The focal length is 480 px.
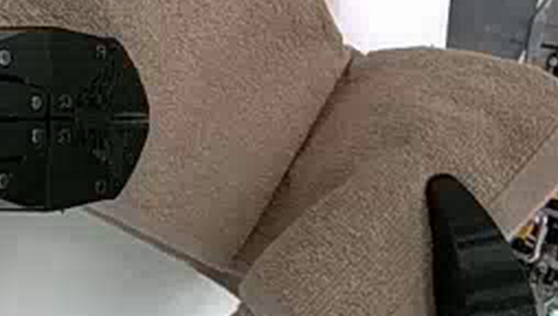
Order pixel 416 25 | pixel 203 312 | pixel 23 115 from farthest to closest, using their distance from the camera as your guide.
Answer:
pixel 416 25
pixel 203 312
pixel 23 115

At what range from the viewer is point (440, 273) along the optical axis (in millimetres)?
175

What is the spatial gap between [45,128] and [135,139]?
0.114 ft

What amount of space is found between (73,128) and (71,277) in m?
0.10

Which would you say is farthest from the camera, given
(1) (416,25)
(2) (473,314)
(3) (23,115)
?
(1) (416,25)

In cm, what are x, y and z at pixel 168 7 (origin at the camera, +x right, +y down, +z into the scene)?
(-4.5, -6.1, 19.2)

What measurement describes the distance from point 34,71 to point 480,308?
15.8 cm

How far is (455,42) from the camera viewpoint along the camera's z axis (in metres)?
3.32

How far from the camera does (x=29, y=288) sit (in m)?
0.21

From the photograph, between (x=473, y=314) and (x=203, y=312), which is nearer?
(x=473, y=314)

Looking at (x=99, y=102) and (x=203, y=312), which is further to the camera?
(x=203, y=312)

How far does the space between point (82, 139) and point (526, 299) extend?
15.7cm

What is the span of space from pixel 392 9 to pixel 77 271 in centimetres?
33.1

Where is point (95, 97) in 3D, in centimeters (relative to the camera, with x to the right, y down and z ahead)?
(-5.9, -2.0, 15.6)

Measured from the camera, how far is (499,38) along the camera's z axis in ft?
14.16

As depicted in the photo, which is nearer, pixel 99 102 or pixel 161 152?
pixel 99 102

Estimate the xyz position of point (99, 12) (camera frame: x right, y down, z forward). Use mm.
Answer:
(-65, -53, 172)

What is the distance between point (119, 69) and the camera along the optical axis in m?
0.16

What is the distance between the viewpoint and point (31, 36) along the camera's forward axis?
13.8cm

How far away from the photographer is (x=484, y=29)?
3823mm

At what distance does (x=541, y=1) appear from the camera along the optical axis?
18.699 feet

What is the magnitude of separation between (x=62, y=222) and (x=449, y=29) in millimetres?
3304

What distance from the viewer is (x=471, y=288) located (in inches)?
6.28
